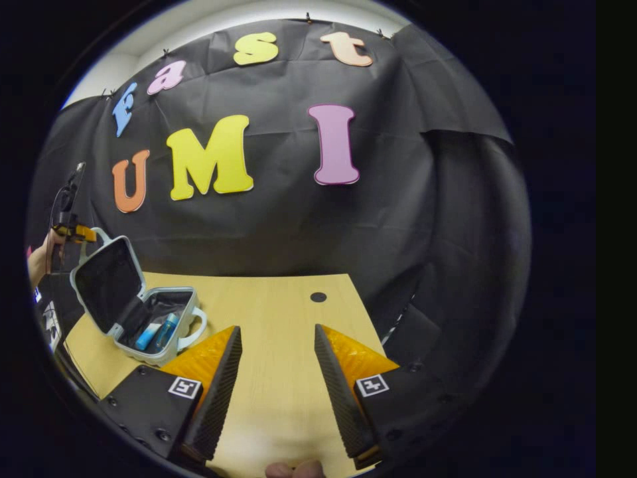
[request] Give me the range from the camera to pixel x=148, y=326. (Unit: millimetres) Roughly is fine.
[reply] Looks like 392mm.
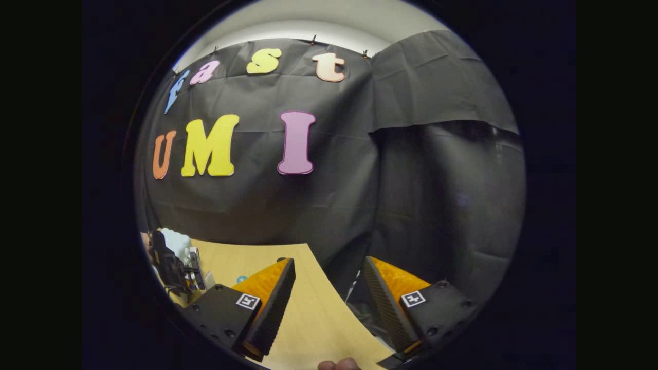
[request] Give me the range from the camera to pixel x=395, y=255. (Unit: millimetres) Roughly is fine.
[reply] Looks like 761mm.
